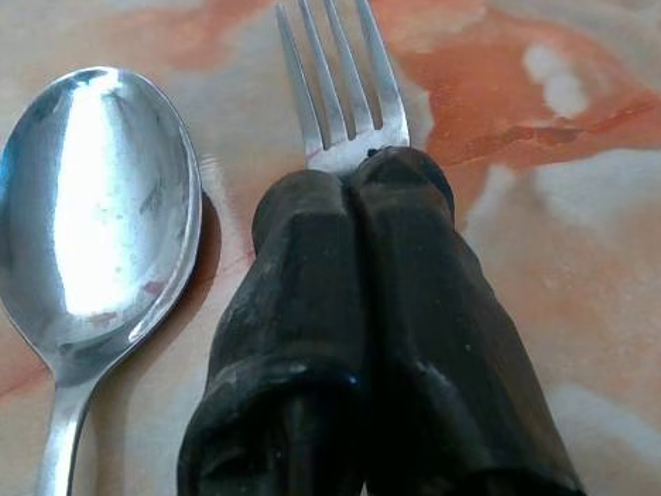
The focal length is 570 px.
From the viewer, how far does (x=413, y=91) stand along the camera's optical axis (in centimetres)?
14.2

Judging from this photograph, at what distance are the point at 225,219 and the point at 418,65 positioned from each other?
0.221ft

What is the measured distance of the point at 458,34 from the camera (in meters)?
0.154

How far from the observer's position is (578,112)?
137 mm

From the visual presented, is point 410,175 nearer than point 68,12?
Yes

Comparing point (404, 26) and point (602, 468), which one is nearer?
point (602, 468)

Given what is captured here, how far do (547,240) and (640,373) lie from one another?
0.100ft

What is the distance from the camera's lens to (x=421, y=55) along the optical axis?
149 mm

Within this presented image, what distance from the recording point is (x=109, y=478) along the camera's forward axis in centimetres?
9.5

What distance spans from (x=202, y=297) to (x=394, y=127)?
0.203 feet

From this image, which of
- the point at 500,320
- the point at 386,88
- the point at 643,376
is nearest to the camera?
the point at 500,320

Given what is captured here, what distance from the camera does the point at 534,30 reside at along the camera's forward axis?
0.154 metres

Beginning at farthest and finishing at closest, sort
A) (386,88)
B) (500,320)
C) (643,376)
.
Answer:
(386,88) > (643,376) > (500,320)

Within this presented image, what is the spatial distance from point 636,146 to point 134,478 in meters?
0.126

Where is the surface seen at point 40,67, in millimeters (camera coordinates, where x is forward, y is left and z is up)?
(156, 81, 50)

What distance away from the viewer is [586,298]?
112 millimetres

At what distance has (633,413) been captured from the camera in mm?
100

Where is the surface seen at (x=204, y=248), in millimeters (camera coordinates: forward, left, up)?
(115, 26, 0)

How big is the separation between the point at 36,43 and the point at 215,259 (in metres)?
0.100

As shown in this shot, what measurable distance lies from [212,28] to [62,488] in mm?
122

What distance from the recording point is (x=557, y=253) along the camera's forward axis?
117 millimetres

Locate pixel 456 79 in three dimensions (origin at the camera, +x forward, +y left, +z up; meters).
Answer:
(0.144, -0.032, 0.043)
